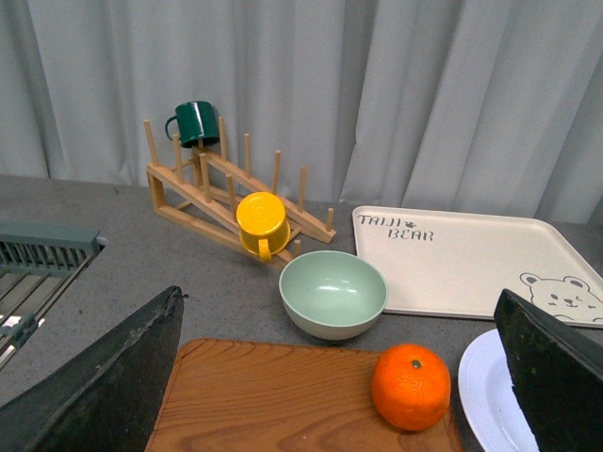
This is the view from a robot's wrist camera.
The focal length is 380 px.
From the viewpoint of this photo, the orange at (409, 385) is 34 centimeters away.
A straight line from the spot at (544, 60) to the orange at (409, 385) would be 57 centimeters long.
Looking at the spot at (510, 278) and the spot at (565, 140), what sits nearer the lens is the spot at (510, 278).
